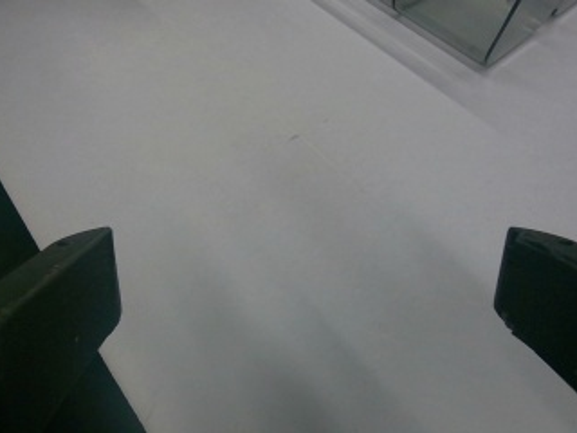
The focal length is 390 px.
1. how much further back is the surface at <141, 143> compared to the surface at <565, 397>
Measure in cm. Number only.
4.9
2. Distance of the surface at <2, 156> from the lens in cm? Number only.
17.7
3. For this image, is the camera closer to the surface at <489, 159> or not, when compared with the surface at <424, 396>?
no
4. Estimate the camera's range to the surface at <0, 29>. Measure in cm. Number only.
22.1
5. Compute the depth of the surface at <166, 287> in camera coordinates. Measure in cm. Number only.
14.8
